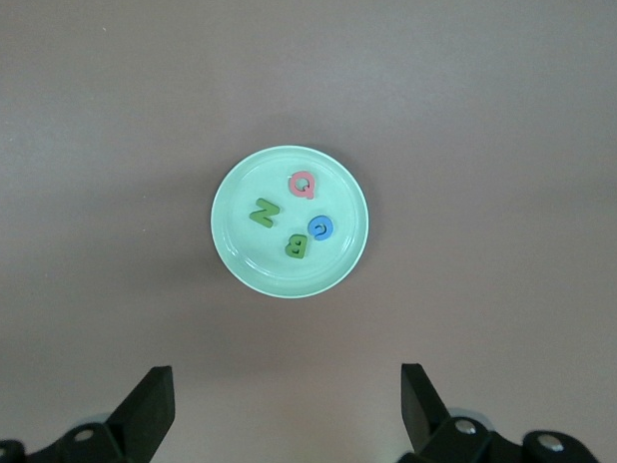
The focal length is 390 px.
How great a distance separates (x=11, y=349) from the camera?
564mm

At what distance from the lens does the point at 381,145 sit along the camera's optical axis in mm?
482

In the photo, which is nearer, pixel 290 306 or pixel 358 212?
pixel 358 212

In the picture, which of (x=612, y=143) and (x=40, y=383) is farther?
(x=40, y=383)

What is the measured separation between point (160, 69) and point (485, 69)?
38.9 centimetres

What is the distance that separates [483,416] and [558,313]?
0.643ft

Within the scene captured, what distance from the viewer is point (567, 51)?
45.0 centimetres

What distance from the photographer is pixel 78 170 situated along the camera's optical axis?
49.2cm

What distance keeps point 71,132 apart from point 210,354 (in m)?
0.350

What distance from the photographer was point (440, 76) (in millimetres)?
460

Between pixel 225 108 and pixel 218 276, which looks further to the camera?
pixel 218 276

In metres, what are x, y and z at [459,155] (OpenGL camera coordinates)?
(0.191, 0.097, -0.485)

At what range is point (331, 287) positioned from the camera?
53.5cm

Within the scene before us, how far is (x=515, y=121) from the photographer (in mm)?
473

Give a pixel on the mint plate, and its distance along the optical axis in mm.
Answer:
(243,252), 512 mm

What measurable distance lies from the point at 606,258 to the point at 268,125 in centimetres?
49.1

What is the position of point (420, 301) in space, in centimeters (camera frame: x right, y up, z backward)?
(15.8, -9.9, -54.0)

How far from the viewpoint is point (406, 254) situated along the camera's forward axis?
1.710 feet
